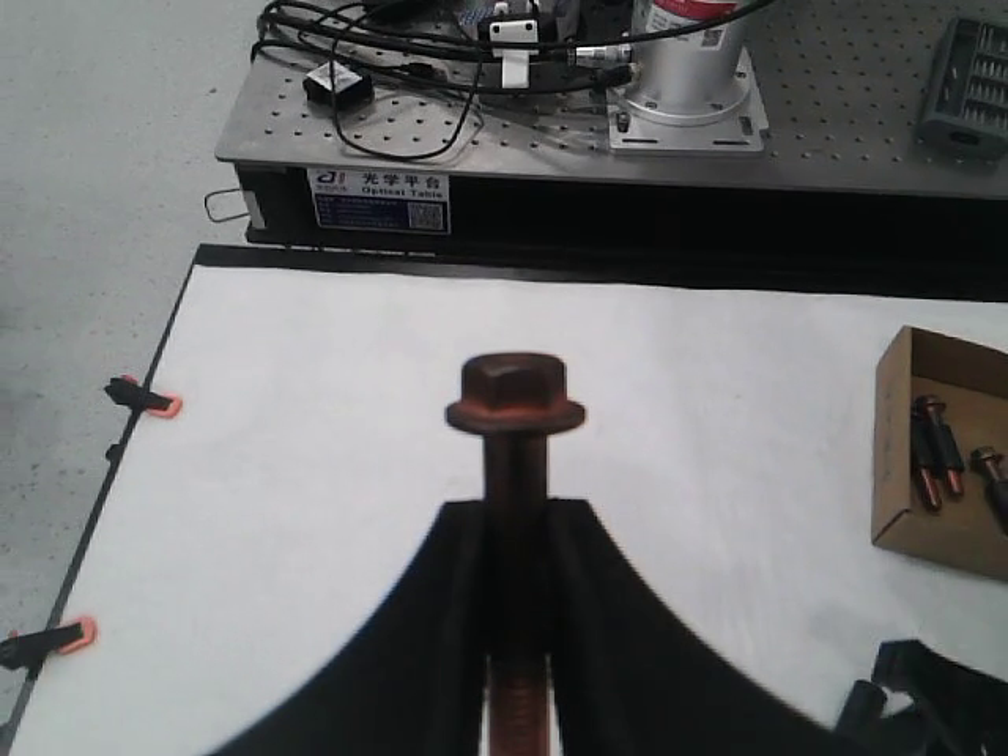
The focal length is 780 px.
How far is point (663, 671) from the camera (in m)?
0.072
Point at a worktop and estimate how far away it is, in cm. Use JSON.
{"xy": [348, 474], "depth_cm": 52.0}
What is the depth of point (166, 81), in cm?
203.8
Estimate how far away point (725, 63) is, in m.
0.613
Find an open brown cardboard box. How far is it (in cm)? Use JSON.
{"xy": [896, 457], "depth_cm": 48.7}
